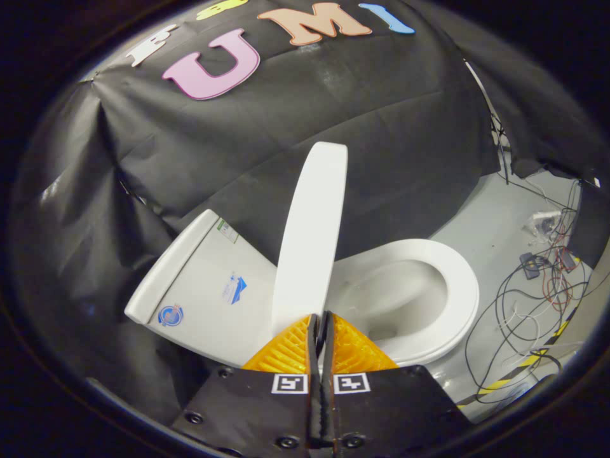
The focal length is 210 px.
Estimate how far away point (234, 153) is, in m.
0.542
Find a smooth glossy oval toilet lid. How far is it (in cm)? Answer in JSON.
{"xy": [314, 214], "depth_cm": 12.9}
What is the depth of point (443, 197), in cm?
77.4
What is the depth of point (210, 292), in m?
0.344
